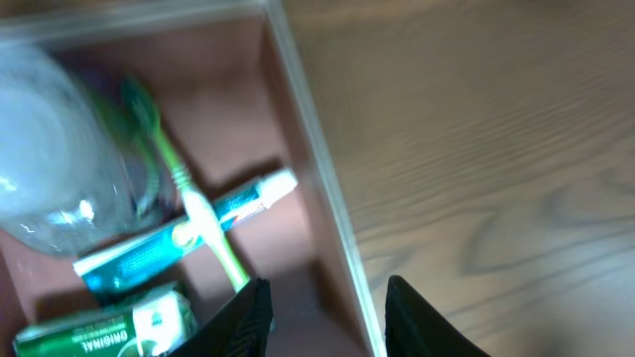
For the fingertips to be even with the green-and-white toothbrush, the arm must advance eleven centimetres.
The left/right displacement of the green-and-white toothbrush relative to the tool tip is ten centimetres to the left.
